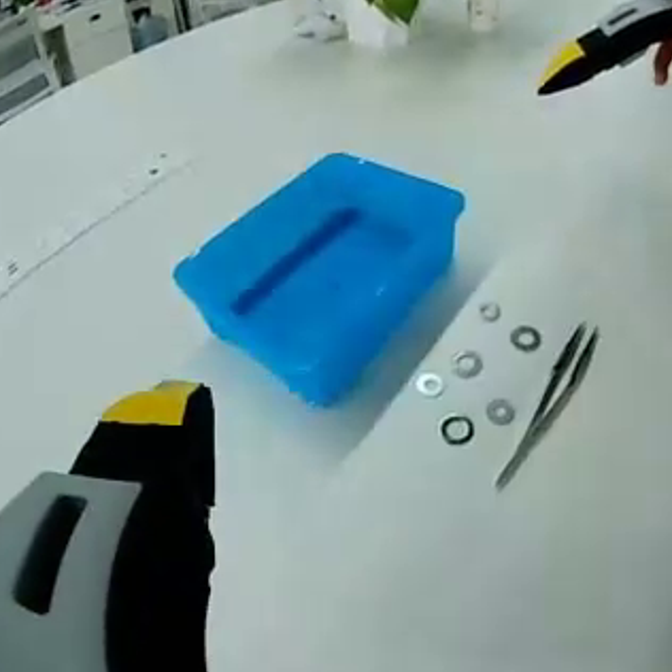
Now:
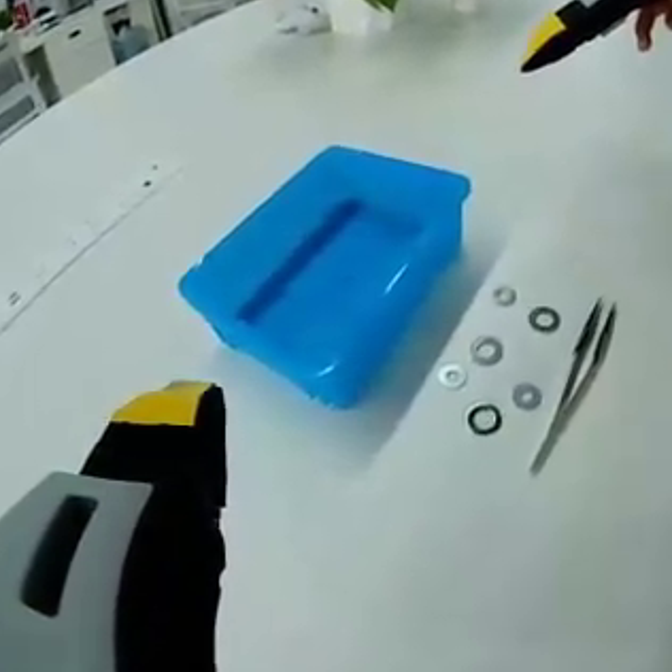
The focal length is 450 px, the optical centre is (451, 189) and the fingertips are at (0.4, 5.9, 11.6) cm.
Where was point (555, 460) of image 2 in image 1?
[523, 475]
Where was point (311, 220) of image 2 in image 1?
[308, 222]
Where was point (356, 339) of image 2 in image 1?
[341, 341]
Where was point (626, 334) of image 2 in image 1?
[607, 359]
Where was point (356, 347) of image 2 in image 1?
[340, 349]
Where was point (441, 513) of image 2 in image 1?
[408, 516]
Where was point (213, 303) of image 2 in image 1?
[206, 293]
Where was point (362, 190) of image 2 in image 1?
[361, 198]
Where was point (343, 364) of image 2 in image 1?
[325, 364]
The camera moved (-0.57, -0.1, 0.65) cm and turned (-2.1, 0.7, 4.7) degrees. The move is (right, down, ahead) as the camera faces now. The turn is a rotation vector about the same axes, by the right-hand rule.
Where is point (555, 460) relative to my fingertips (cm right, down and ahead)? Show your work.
In image 1: (523, 475)
Lens distortion: too large to triangulate
Depth by eye ≈ 19.3 cm
Right of the camera ≈ 5.2 cm
Down from the camera ≈ 13.7 cm
Offset = (right, down, depth) − fingertips = (5.2, 13.7, 19.3) − (0.4, 5.9, 11.6) = (4.8, 7.8, 7.7) cm
Is that point where the fingertips would close? no
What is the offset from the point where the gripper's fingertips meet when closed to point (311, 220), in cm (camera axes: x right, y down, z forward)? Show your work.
In image 1: (308, 222)
Lens distortion: small
Corrected for the turn = (308, 222) rotated by (2.1, -0.7, -4.7) degrees = (305, 217)
Shift in x = 305 − 311 = -6 px, too small to triangulate
Depth by eye ≈ 32.7 cm
Right of the camera ≈ -10.6 cm
Down from the camera ≈ 2.3 cm
Offset = (right, down, depth) − fingertips = (-10.6, 2.3, 32.7) − (0.4, 5.9, 11.6) = (-11.0, -3.6, 21.1) cm
Is that point where the fingertips would close? no
